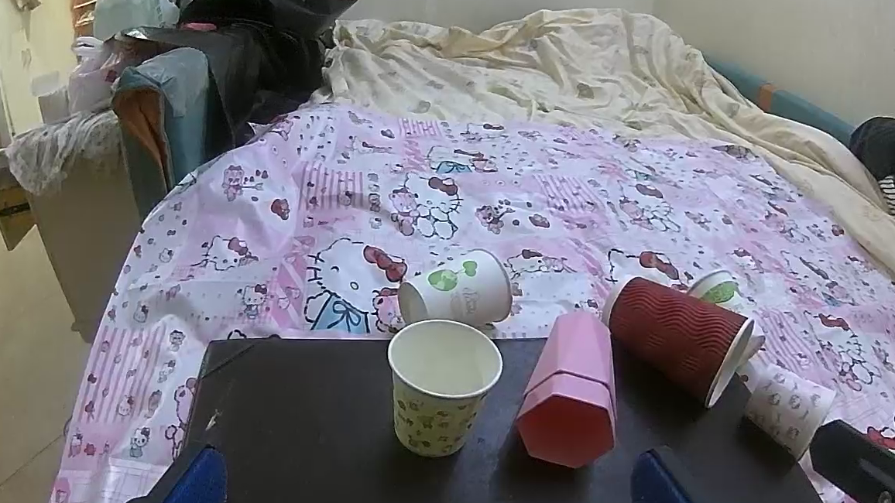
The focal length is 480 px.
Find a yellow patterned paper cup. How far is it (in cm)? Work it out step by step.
Pixel: (444, 364)
Opposite edges: (442, 319), (453, 453)
Apparent size = √((453 - 442)² + (453 - 319)²) = 134 px
Physical size ≈ 9.0 cm
Depth = focal length · physical size / apparent size = 480 · 9.0 / 134 = 32.2 cm
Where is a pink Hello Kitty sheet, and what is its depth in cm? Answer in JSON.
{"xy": [301, 232], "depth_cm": 53.7}
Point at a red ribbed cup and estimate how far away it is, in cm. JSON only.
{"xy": [693, 340], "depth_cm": 34.7}
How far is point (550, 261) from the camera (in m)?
0.523
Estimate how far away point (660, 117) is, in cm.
110.2
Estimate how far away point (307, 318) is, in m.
0.416
